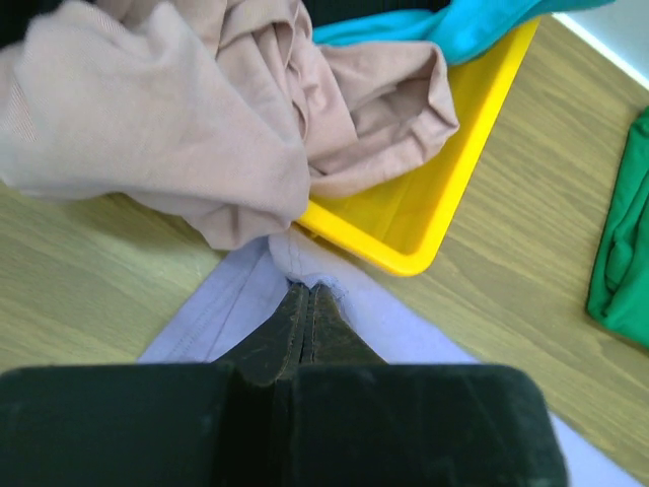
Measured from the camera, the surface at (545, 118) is 0.331 m away.
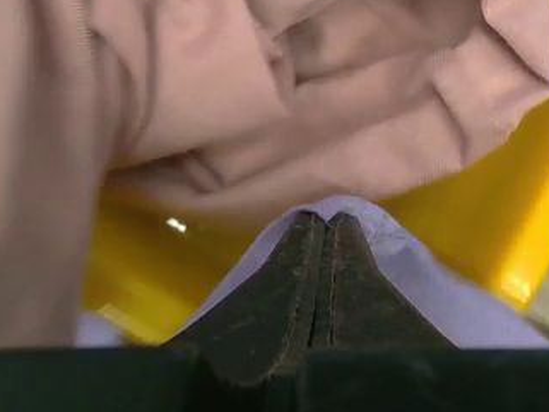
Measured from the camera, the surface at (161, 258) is 0.162 m away.
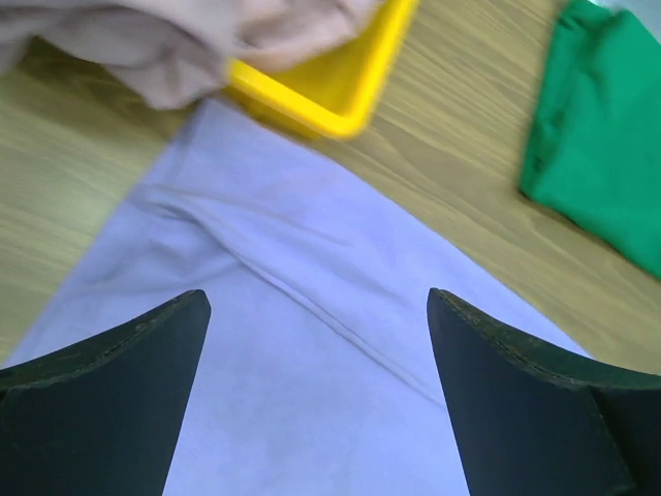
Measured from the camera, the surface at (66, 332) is 0.246 m away.
